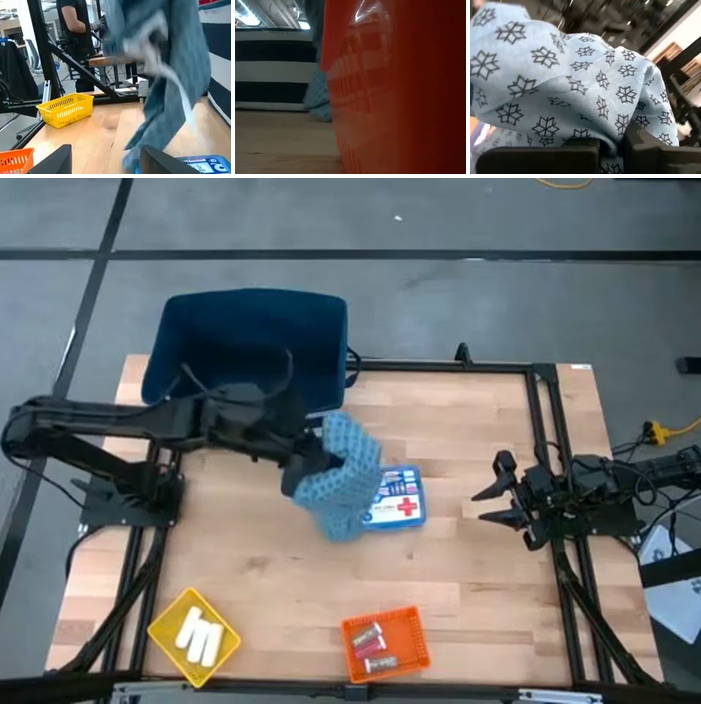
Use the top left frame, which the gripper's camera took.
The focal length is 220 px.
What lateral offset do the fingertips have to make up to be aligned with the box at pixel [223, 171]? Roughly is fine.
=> Close to 18 centimetres to the right.
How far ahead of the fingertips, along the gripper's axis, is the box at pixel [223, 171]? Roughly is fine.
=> Close to 16 centimetres.
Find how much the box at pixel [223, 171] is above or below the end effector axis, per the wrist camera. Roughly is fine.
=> A correction of 12 centimetres down.
